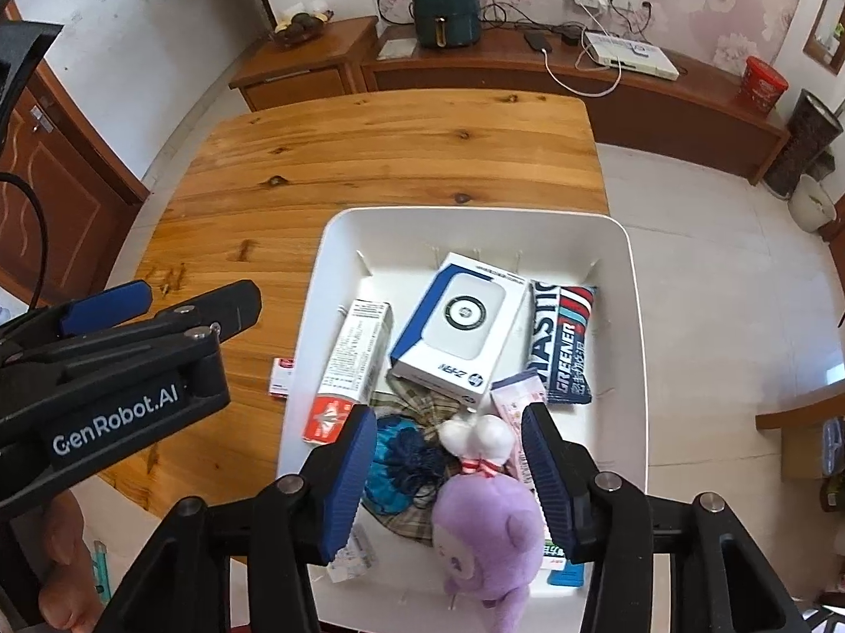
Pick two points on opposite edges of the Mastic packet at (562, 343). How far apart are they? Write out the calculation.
True span ≈ 4.4 cm
Edge pixels: (530, 342), (585, 344)
Apparent span = √((585 − 530)² + (344 − 342)²) = 55 px
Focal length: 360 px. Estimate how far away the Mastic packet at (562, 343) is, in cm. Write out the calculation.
Distance from the camera = focal length × true span ÷ apparent span = 360 × 4.4 ÷ 55 = 28.8 cm
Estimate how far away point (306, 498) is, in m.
0.07
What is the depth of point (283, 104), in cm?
105.9
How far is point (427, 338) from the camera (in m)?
0.27
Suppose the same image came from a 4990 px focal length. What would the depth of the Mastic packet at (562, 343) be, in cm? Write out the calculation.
Distance from the camera = focal length × true span ÷ apparent span = 4990 × 4.4 ÷ 55 = 399.2 cm
